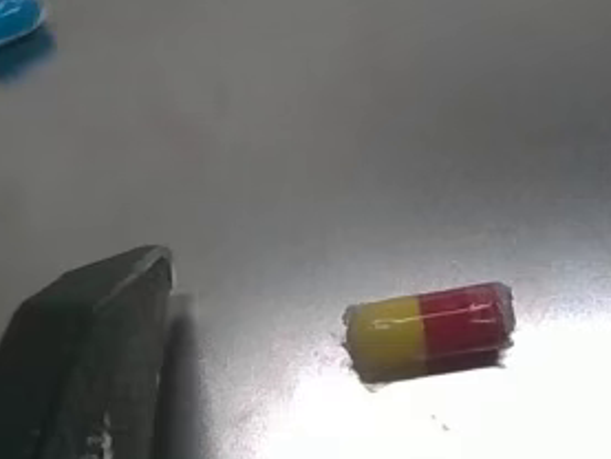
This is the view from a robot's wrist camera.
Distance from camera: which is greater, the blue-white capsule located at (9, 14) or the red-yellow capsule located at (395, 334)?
The blue-white capsule.
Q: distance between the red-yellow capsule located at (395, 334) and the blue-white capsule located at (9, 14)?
0.076 meters.
